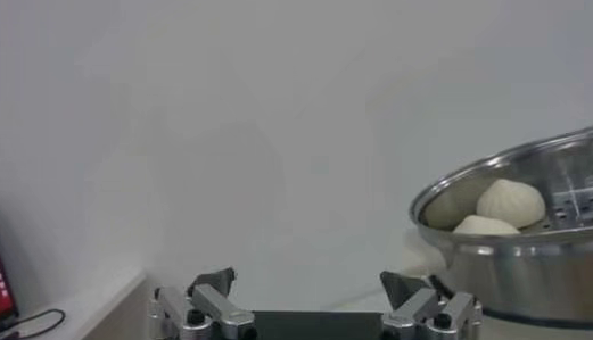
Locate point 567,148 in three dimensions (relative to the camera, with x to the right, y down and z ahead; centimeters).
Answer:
(33.1, -2.6, 46.0)

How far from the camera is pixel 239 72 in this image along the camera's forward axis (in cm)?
69.7

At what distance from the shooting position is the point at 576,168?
45.4 cm

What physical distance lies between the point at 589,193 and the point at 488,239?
0.844 feet

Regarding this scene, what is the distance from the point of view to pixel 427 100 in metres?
0.684

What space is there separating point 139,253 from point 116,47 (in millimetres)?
394

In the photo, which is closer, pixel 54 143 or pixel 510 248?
pixel 510 248

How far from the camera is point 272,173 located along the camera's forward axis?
2.320 ft

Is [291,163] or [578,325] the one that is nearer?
[578,325]

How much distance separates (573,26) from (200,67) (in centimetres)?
66.0

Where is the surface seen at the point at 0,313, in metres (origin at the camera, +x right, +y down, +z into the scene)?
(-0.566, 0.273, 0.692)

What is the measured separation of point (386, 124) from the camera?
0.691 m

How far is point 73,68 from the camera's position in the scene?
27.94 inches

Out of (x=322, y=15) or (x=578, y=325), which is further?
(x=322, y=15)

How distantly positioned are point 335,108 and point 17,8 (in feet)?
2.040

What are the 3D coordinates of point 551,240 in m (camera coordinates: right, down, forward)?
(0.172, 0.048, 0.251)

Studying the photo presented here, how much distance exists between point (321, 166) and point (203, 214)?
245 millimetres

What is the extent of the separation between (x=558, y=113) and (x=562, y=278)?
21.35 inches

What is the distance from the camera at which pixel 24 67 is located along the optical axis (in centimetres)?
71.3

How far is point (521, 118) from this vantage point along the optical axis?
67.9cm

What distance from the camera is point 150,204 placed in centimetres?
72.3
